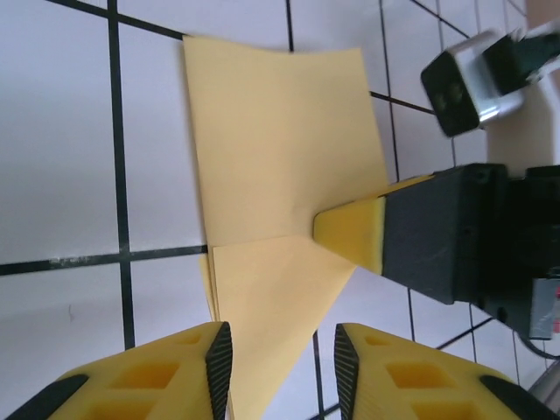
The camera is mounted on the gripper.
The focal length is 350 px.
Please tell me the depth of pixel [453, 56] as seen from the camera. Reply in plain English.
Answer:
The distance from the camera to pixel [453, 56] is 16.0 cm.
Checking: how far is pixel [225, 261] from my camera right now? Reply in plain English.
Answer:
The scene depth at pixel [225, 261] is 16.4 cm.
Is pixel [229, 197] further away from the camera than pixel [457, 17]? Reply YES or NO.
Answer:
NO
